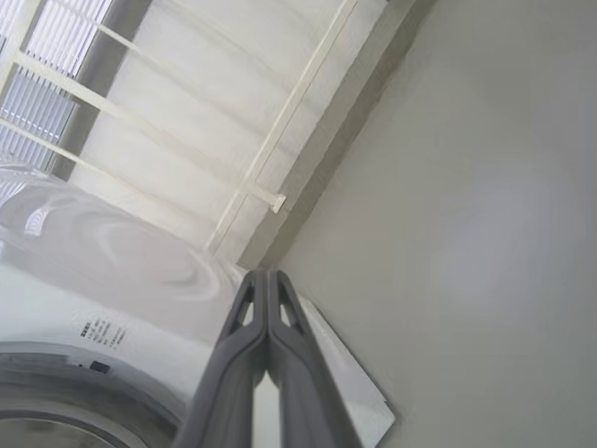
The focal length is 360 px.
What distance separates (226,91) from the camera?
116.7 centimetres

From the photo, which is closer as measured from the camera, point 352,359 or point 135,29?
point 352,359

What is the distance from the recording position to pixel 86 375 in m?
0.384

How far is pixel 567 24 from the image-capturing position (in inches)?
25.93

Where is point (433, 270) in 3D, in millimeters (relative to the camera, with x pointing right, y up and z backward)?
(233, -81, -665)

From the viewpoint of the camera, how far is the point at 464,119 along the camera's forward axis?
2.570 ft

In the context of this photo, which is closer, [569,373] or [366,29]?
[569,373]

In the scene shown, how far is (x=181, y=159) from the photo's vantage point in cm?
116.6

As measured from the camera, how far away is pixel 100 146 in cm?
108.6

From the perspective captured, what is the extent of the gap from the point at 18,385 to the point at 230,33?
110.3cm

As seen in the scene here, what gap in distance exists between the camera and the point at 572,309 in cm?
45.7

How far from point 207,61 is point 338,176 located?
1.842 feet

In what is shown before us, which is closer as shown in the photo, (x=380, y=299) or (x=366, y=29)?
(x=380, y=299)

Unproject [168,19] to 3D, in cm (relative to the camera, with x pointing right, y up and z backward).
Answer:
(-40.2, 63.9, -106.1)

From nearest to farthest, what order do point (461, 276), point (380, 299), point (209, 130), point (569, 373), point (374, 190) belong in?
1. point (569, 373)
2. point (461, 276)
3. point (380, 299)
4. point (374, 190)
5. point (209, 130)

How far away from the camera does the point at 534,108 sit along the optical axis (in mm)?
639

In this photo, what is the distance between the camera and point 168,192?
118.2cm

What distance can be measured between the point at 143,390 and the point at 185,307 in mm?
112

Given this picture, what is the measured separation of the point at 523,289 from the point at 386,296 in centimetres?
25.7

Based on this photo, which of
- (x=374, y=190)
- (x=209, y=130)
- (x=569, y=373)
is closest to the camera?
(x=569, y=373)

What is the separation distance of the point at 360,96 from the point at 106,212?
84.1 cm

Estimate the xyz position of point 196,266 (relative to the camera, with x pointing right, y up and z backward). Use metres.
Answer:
(-0.189, -0.079, -0.644)

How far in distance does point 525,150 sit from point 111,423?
725mm
